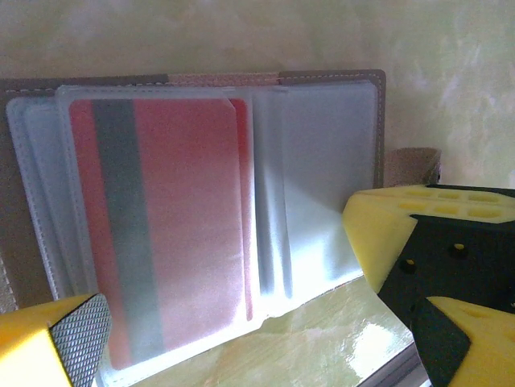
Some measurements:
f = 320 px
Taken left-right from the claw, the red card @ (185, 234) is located 26 millimetres left.
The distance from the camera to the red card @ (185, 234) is 108 millimetres.
